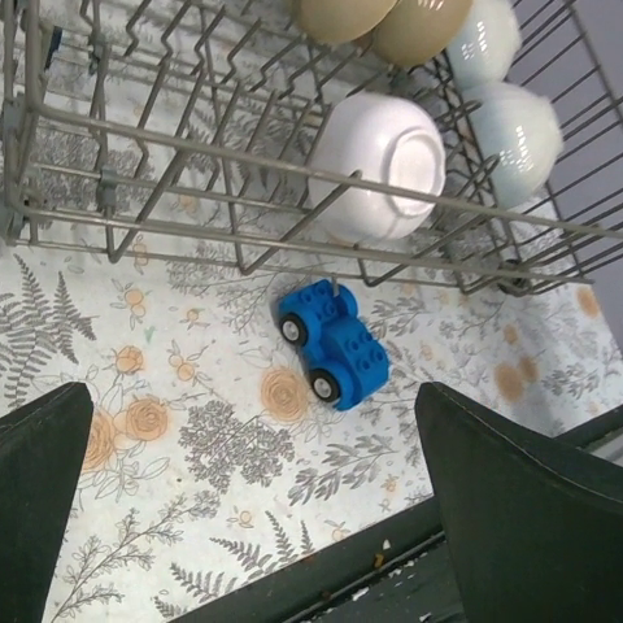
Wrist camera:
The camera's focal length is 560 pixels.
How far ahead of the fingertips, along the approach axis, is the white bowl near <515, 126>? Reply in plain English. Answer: Around 0.344 m to go.
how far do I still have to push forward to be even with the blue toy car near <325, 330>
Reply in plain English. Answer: 0.174 m or so.
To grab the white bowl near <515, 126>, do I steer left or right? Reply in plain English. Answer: Right.
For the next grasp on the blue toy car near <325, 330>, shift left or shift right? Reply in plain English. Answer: Should be right.
